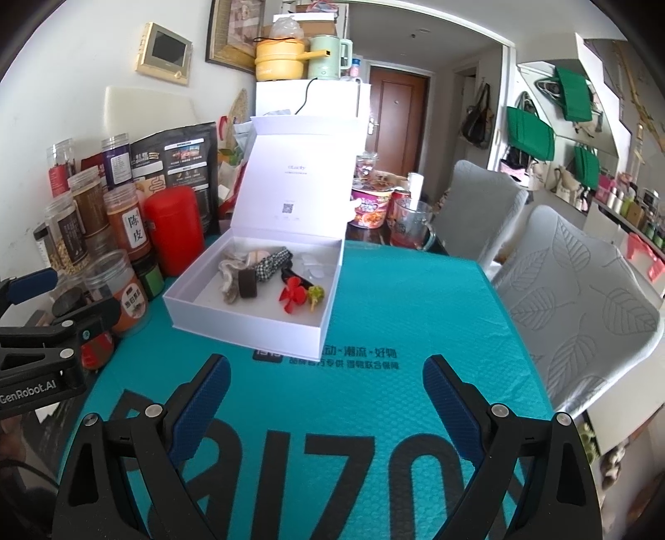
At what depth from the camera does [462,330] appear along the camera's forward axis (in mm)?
348

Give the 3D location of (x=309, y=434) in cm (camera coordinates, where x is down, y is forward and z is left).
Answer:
(15.2, 22.6, 1.7)

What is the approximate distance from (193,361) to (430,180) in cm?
365.6

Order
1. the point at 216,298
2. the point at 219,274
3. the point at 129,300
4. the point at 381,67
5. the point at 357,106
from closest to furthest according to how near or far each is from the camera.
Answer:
1. the point at 129,300
2. the point at 216,298
3. the point at 219,274
4. the point at 357,106
5. the point at 381,67

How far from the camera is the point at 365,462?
0.666ft

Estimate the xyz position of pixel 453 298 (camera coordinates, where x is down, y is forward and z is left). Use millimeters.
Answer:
(26, 405, -220)

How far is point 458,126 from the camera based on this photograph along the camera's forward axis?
233.6cm

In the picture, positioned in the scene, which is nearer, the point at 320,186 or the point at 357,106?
the point at 320,186

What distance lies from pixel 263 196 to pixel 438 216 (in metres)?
0.807

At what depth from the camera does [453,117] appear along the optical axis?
230.5cm

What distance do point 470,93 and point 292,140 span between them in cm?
279.0

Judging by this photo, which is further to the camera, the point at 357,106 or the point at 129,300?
the point at 357,106

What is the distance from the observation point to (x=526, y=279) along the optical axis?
453mm

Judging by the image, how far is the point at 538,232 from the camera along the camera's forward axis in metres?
0.432

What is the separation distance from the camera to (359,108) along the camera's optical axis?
0.917 metres

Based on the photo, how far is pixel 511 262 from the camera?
50.4 centimetres

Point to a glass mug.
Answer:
(410, 224)

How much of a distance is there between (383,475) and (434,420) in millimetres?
88
